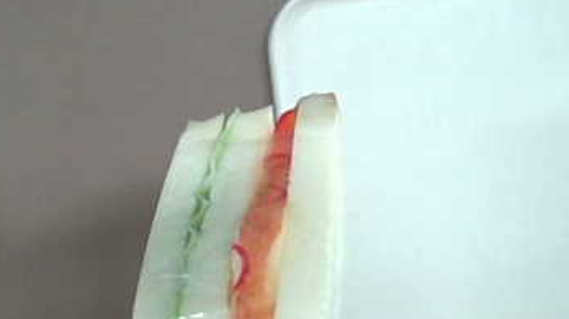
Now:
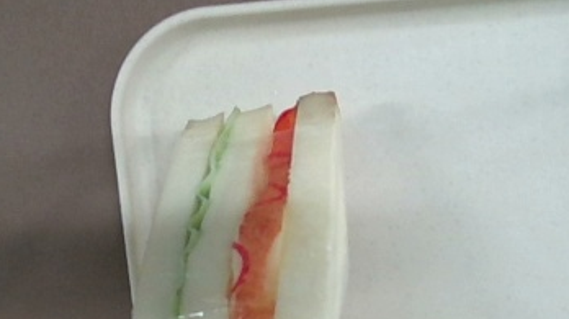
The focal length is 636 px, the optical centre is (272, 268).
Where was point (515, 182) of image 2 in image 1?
[488, 75]
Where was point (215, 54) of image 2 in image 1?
[323, 10]
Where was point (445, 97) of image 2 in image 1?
[449, 30]
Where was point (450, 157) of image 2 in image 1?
[453, 63]
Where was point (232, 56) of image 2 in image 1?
[333, 11]
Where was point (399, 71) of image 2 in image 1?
[425, 16]
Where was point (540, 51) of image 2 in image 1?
[499, 2]
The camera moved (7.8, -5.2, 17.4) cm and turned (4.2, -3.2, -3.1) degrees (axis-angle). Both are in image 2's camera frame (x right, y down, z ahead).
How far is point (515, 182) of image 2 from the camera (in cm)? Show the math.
Match in image 1: (488, 75)
Lens distortion: small
With the camera's turn undone = (488, 75) rotated by (-4.2, 3.2, 3.1) degrees = (533, 134)
Shift in y = 134 - 182 = -48 px
Pixels from centre = 134 - 268 = -134 px
Depth = (focal length × move down - pixels from centre × move ahead) / shift = (636 × (-5.2) - (-134) × 17.4) / (-48) = (-3307.2 - (-2331.6)) / (-48) = -975.6 / (-48) = 20.3 cm
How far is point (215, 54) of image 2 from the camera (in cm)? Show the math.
Match in image 1: (323, 10)
Lens distortion: small
With the camera's turn undone = (323, 10) rotated by (-4.2, 3.2, 3.1) degrees = (370, 65)
Shift in x = 370 - 215 = 155 px
Pixels from centre = 370 - 272 = 98 px
Depth = (focal length × move right - pixels from centre × move ahead) / shift = (636 × 7.8 - 98 × 17.4) / 155 = (4960.8 - 1705.2) / 155 = 3255.6 / 155 = 21.0 cm
